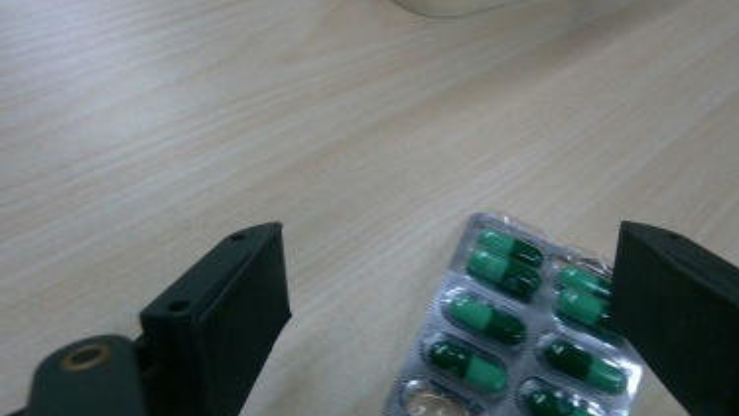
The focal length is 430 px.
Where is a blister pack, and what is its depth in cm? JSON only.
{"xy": [521, 375], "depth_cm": 11.8}
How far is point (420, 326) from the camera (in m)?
0.128
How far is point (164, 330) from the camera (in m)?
0.061
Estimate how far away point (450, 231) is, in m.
0.149
